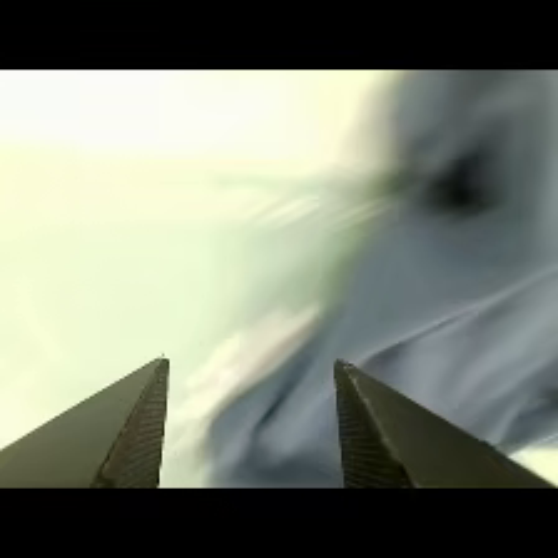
**I need to know which is nearer the camera, the spot at pixel 539,387 or the spot at pixel 240,165.**
the spot at pixel 240,165

**I need to know which is nearer the camera, the spot at pixel 198,188 or the spot at pixel 459,133.**
the spot at pixel 198,188

**Between the spot at pixel 310,374 and the spot at pixel 362,100, which is nearer the lens?**
the spot at pixel 362,100

